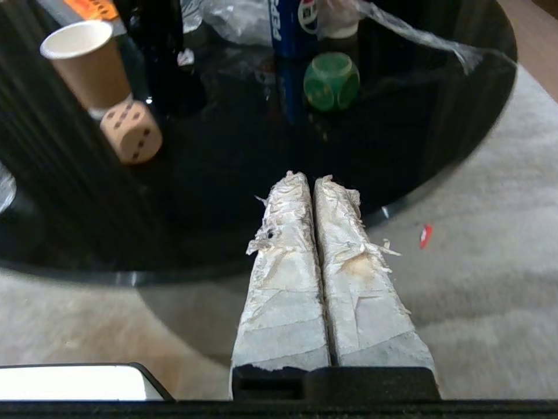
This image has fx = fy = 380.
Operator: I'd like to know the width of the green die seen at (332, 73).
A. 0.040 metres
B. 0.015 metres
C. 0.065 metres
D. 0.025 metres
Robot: C
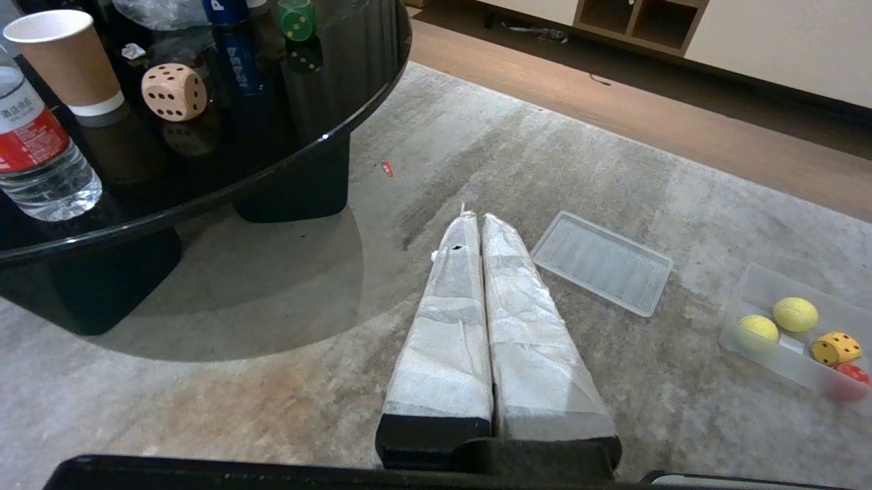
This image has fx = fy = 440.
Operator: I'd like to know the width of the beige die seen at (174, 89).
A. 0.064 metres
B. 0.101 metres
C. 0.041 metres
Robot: A
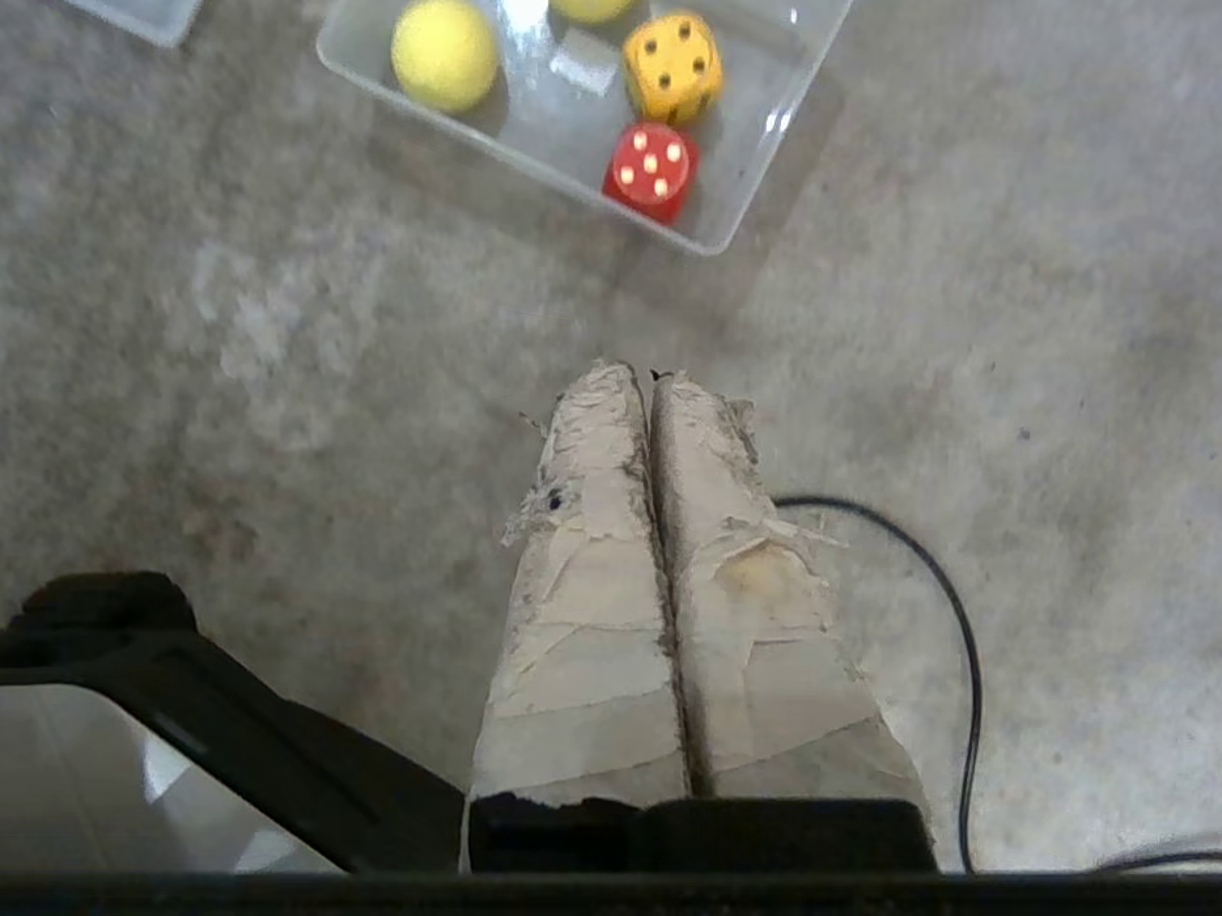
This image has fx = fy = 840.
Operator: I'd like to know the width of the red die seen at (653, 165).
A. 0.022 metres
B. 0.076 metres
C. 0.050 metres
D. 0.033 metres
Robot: C
